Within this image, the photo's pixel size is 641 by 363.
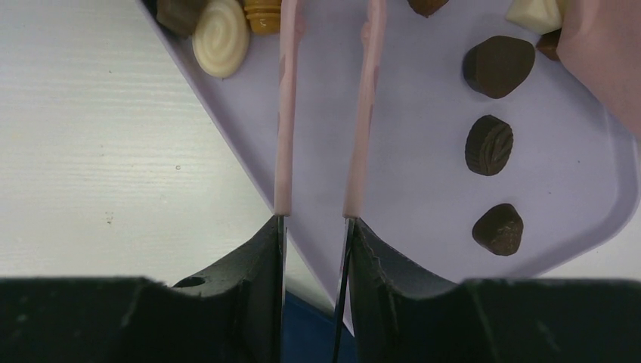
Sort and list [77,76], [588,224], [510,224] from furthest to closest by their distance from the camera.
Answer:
[588,224]
[510,224]
[77,76]

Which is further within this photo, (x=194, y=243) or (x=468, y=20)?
(x=194, y=243)

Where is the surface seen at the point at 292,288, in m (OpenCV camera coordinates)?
(-0.018, 0.072, 0.223)

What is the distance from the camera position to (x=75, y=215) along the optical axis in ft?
0.610

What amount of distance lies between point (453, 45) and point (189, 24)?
13.6cm

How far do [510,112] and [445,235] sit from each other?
0.290 feet

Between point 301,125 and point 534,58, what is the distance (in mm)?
128

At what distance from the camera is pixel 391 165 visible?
200 mm

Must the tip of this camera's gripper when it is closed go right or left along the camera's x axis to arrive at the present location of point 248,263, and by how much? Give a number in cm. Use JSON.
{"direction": "left", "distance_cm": 1.7}

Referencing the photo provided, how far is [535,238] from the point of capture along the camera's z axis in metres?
0.235

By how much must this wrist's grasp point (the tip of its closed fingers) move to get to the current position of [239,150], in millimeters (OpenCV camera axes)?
(-42, -35, 31)

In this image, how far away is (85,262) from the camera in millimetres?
197

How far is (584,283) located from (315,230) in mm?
178

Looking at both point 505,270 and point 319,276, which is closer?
point 319,276

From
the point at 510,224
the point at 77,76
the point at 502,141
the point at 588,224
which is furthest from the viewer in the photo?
the point at 588,224

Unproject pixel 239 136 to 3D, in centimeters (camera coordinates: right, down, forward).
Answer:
(-4.3, -2.5, 18.0)

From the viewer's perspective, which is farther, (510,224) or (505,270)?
(505,270)

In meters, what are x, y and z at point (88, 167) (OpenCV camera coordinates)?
(-0.126, -0.008, 0.178)

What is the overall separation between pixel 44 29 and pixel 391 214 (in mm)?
208

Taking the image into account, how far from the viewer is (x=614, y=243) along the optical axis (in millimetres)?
251

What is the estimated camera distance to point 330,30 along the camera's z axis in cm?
16.8

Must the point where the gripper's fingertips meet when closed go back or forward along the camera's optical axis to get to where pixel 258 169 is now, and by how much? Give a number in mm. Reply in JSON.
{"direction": "forward", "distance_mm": 38}

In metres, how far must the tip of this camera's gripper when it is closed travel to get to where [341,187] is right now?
0.055

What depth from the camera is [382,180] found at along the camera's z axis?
0.202 metres

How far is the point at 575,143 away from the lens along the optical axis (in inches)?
8.35

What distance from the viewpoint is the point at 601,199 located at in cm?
23.1
